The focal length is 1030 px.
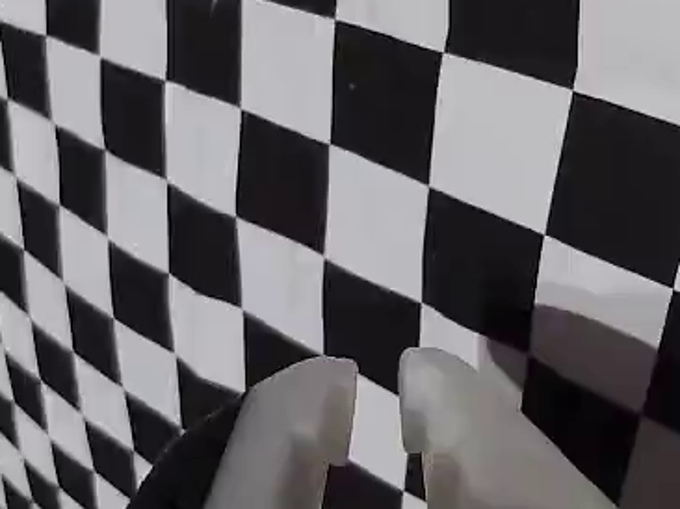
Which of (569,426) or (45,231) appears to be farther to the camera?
(45,231)

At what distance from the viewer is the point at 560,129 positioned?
129mm

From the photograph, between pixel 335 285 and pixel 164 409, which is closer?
pixel 335 285

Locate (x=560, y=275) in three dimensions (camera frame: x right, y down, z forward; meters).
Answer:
(0.030, 0.003, 0.137)

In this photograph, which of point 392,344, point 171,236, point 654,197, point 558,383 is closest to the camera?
point 654,197

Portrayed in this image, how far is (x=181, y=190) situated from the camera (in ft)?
0.62

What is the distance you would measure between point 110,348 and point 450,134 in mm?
117

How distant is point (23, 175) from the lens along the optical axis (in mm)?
231

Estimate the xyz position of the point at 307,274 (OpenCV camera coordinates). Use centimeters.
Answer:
(-0.5, 0.3, 17.2)

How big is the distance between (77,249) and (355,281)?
0.279 ft

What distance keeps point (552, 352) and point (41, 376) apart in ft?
0.54

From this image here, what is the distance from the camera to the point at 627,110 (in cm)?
12.1

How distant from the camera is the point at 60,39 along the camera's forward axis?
200mm

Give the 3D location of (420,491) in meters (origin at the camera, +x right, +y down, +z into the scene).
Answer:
(0.014, 0.041, 0.174)

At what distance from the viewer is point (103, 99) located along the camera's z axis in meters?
0.20

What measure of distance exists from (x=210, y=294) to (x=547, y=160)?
0.08 metres

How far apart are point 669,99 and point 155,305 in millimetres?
124

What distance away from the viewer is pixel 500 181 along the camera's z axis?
139 mm

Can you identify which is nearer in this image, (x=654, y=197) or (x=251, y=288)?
(x=654, y=197)

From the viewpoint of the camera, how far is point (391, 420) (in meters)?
0.17

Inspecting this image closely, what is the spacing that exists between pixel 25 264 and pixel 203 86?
0.316 ft

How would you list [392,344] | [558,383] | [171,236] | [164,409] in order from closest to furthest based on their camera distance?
1. [558,383]
2. [392,344]
3. [171,236]
4. [164,409]

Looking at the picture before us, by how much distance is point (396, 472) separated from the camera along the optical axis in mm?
177
